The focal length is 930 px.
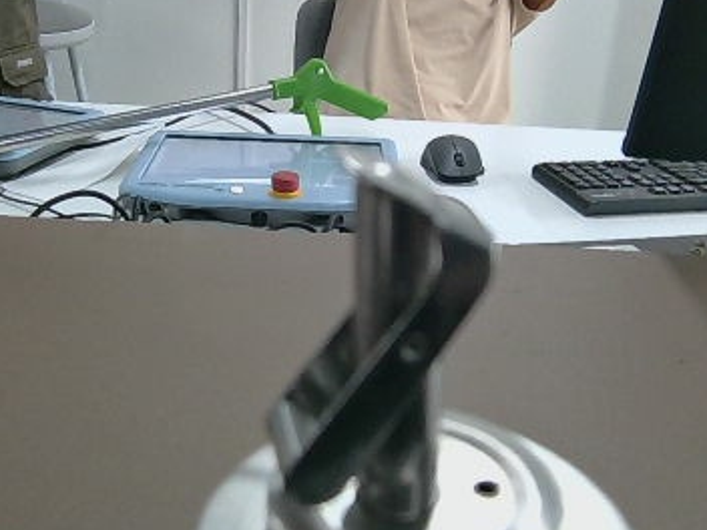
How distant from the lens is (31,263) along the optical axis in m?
0.602

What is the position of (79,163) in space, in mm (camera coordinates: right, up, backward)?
(-321, 119, -1071)

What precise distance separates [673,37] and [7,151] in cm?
69.5

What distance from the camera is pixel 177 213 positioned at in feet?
3.060

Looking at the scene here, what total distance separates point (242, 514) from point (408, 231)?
79 millimetres

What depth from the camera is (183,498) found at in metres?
0.403

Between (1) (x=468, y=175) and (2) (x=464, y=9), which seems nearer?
(1) (x=468, y=175)

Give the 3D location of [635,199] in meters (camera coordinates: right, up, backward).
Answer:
(0.314, 0.073, -1.048)

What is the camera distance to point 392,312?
0.568 feet

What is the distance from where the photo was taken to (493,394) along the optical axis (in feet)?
1.634

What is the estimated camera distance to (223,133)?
114.2 centimetres

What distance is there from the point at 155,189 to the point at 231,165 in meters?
0.118

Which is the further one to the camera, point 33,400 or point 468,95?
point 468,95

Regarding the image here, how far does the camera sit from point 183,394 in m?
0.476

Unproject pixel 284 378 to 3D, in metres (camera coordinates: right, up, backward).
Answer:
(-0.037, -0.060, -0.497)

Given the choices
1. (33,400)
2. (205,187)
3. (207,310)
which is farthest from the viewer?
(205,187)

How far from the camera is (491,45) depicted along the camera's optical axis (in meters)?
1.680

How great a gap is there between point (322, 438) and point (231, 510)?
0.131ft

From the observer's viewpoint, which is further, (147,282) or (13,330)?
(147,282)

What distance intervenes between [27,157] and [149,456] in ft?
2.289

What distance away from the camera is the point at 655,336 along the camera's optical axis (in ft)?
1.882

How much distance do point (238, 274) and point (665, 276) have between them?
296mm

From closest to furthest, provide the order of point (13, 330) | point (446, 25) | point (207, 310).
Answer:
point (13, 330) < point (207, 310) < point (446, 25)
